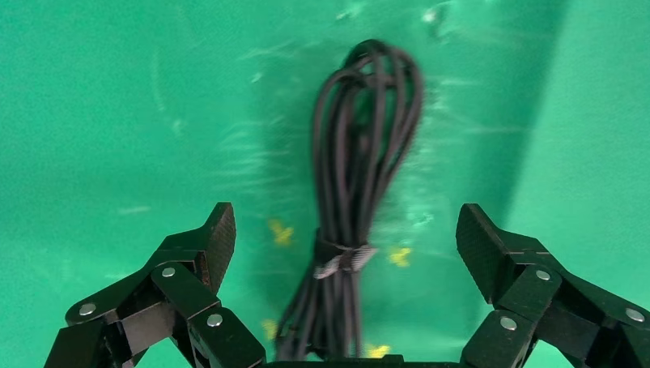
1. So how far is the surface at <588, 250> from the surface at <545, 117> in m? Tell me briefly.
About 0.085 m.
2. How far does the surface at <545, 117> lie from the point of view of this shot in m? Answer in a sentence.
The depth is 0.194 m.
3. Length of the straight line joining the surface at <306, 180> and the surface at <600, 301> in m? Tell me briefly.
Estimated: 0.148 m.
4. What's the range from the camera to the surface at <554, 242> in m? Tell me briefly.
0.212 m from the camera.
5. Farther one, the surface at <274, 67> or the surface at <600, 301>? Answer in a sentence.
The surface at <274, 67> sits farther back.
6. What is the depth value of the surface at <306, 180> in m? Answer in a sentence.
It's roughly 0.212 m from the lens.
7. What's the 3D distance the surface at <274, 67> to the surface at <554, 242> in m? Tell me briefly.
Around 0.195 m.
